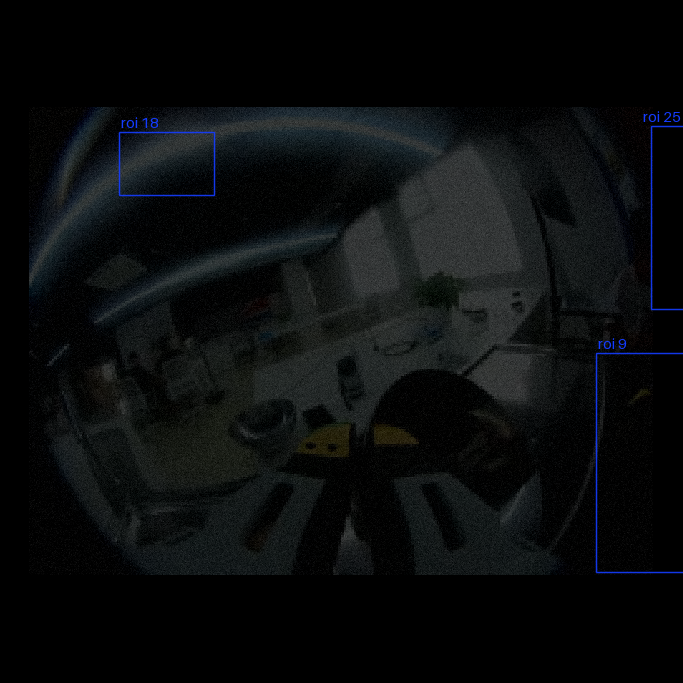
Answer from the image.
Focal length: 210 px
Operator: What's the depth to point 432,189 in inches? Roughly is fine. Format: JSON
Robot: {"value_in": 99}
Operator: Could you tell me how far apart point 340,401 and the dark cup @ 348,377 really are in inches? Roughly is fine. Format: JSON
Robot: {"value_in": 4}
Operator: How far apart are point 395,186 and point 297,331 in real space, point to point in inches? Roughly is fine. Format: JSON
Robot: {"value_in": 130}
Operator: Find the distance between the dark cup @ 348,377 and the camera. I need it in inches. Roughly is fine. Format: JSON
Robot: {"value_in": 25}
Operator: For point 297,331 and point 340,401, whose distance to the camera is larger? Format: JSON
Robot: {"value": "point 297,331"}
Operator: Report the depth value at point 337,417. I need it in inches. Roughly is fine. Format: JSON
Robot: {"value_in": 22}
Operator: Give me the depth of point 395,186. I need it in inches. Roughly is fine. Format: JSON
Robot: {"value_in": 120}
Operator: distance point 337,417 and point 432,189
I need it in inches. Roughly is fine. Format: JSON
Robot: {"value_in": 135}
